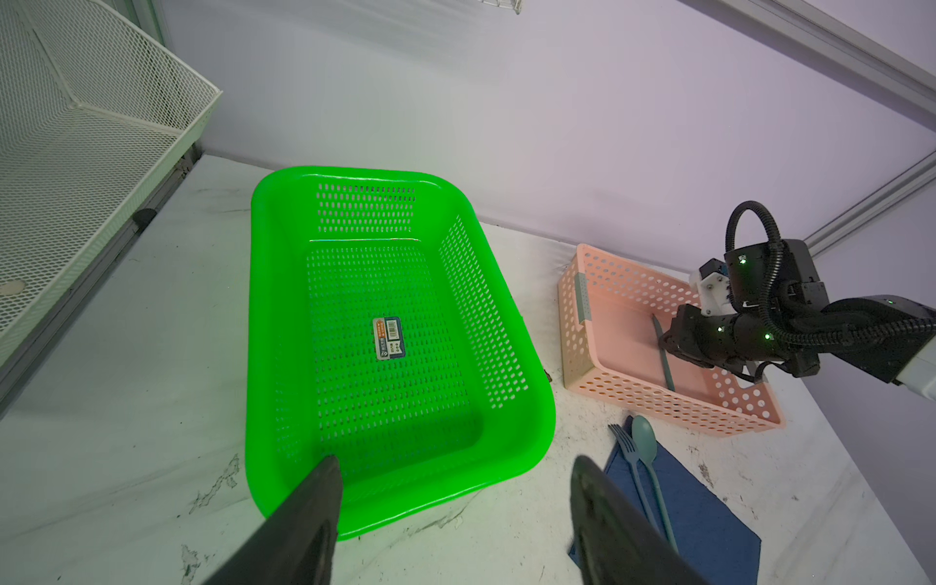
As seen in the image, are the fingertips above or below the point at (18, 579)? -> Above
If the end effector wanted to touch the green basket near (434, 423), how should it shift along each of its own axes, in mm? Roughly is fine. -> Left by 26 millimetres, down by 207 millimetres, forward by 208 millimetres
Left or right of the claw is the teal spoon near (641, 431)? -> Right
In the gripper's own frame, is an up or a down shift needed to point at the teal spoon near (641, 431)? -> Down
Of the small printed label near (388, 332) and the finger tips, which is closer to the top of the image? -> The small printed label near (388, 332)
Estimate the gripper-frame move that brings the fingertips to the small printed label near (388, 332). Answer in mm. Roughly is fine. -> Left by 87 millimetres, down by 147 millimetres, forward by 291 millimetres
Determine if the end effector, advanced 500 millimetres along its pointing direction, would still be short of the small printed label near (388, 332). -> No
